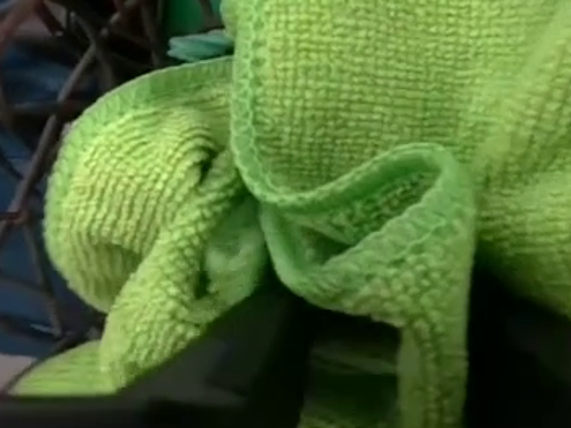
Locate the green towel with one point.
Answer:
[370, 255]

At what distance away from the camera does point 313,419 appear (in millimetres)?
88

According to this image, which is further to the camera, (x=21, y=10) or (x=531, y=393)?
(x=21, y=10)

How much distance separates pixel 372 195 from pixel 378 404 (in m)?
0.036

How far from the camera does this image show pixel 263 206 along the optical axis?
0.292 feet

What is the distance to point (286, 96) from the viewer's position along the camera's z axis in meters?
0.087

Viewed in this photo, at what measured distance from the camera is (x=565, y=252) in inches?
2.81

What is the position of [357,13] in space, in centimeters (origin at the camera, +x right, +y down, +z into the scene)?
(1.2, -3.3, 8.5)

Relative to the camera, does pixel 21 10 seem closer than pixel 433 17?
No

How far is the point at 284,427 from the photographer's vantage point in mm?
79

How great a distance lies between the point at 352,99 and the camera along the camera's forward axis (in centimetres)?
8.7

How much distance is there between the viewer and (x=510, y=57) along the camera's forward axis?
79 mm

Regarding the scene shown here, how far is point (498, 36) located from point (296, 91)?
0.034 metres

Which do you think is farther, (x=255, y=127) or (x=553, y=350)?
(x=255, y=127)

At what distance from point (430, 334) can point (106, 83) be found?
0.130 m

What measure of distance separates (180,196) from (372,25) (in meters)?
0.044

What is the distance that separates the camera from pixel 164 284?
0.289 ft

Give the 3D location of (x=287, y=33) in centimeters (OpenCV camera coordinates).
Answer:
(0.1, -3.0, 8.6)
